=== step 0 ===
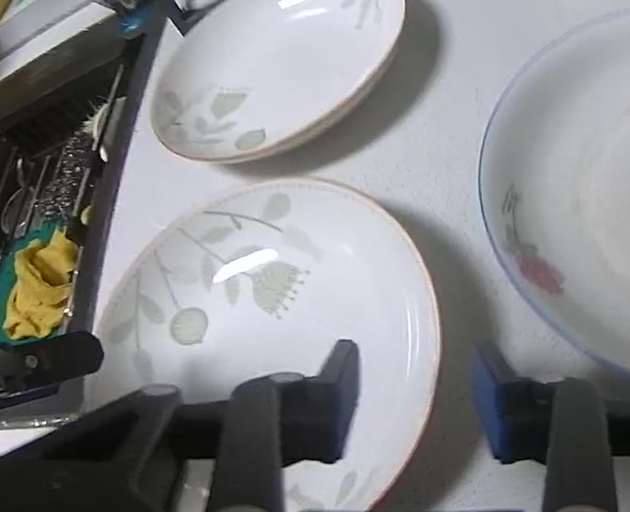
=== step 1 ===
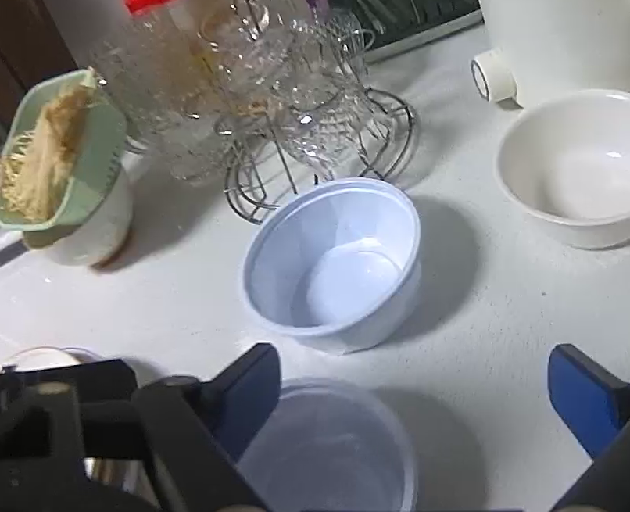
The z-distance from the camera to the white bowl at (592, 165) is 14.1 in.
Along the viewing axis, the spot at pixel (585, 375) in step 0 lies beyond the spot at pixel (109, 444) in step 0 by 5.1 in.
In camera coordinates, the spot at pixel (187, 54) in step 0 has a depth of 15.9 in.
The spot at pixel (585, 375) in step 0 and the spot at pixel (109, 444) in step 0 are 7.5 in apart.
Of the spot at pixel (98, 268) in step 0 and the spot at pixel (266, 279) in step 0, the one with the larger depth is the spot at pixel (98, 268) in step 0.
